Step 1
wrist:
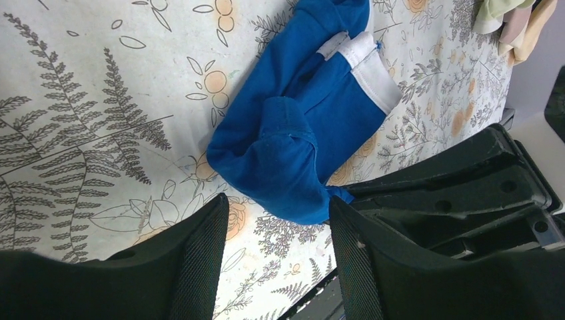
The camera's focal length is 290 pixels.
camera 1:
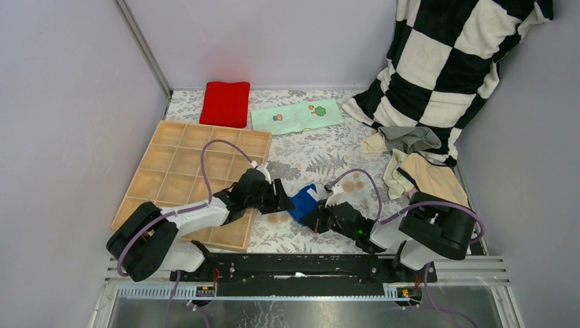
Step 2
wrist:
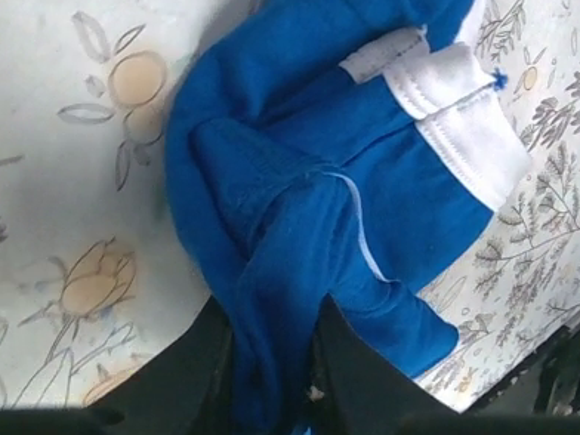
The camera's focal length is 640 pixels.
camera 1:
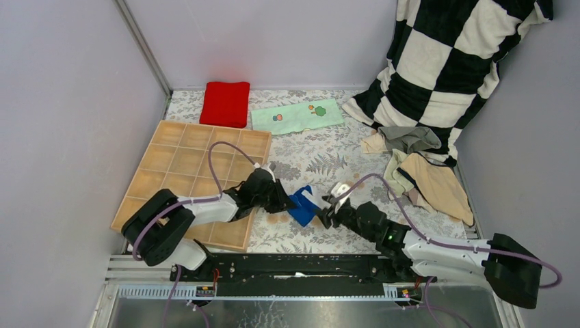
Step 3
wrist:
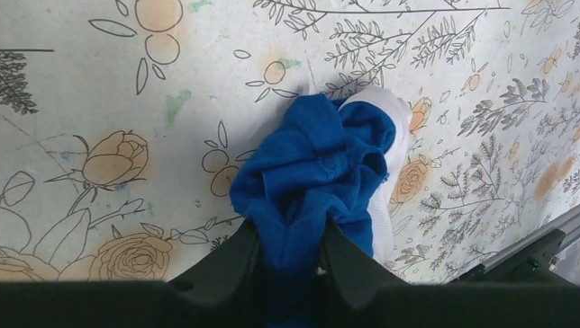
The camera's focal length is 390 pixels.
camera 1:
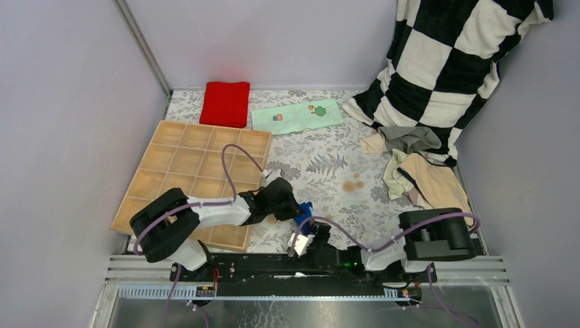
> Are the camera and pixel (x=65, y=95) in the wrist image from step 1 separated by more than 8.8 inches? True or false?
False.
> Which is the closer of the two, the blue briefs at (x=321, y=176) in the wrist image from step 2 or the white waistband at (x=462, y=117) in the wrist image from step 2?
The blue briefs.
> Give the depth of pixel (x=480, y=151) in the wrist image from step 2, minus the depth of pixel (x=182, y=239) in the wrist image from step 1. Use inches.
2.7 inches.
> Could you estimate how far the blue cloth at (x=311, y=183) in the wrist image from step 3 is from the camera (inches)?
~4.9 inches.
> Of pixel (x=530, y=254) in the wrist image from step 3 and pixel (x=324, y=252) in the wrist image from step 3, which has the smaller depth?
Pixel (x=324, y=252) in the wrist image from step 3.
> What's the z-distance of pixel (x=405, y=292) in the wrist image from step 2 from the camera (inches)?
~6.4 inches.
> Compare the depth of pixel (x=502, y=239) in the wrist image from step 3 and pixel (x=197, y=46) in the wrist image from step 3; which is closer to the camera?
Pixel (x=197, y=46) in the wrist image from step 3.
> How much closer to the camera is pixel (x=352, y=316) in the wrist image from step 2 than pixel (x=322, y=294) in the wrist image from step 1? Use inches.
4.6 inches.
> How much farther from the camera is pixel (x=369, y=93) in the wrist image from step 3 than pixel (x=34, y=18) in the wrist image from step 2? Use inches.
1.7 inches.
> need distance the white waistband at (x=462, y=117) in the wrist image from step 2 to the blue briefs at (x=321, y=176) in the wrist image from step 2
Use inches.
~1.7 inches.
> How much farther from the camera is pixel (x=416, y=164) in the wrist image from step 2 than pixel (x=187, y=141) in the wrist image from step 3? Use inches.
1.1 inches.
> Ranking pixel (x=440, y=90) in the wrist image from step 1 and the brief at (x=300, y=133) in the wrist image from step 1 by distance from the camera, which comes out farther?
Pixel (x=440, y=90) in the wrist image from step 1.
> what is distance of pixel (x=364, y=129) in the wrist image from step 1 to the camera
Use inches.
~7.8 inches.
